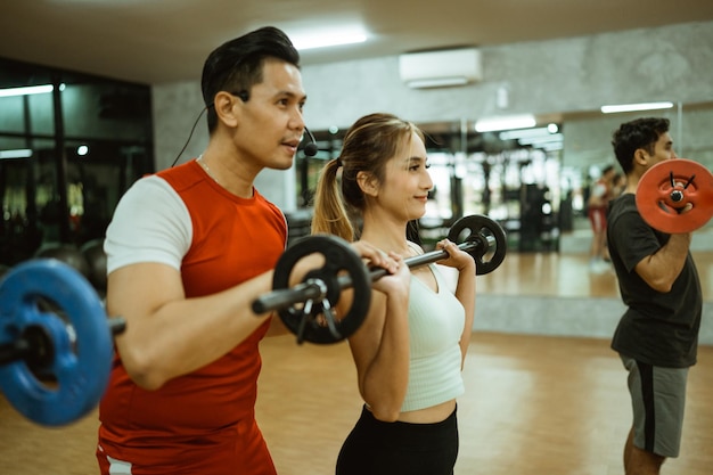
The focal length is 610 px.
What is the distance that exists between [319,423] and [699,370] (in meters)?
2.56

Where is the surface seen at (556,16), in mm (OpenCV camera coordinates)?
(1441, -1593, 4375)

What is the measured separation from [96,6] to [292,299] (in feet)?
12.7

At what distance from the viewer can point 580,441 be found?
2947 millimetres

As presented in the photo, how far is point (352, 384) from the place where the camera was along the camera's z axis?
392 cm

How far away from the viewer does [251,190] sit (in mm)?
1216

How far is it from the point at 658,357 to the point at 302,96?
157cm

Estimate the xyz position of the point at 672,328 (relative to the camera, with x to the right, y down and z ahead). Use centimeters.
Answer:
(106, 30, 203)

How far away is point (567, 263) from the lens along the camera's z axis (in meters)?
5.88

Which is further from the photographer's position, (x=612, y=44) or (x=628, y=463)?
(x=612, y=44)

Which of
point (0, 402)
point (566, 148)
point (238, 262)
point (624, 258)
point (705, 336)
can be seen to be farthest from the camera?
point (566, 148)

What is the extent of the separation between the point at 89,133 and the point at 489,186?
13.6 feet

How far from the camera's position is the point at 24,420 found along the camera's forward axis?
3459mm

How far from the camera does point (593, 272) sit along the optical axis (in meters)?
5.45

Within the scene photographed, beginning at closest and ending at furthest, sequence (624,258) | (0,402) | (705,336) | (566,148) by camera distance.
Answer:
1. (624,258)
2. (0,402)
3. (705,336)
4. (566,148)

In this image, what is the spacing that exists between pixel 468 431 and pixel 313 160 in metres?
3.76

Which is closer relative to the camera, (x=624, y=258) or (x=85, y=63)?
(x=624, y=258)

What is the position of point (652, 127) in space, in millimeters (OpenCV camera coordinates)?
(1067, -399, 2191)

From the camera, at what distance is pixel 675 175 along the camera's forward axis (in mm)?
1914

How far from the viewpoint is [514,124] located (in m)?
5.43

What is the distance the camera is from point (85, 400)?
2.30 feet

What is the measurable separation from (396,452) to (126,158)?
20.4 ft

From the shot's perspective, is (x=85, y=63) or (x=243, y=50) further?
(x=85, y=63)
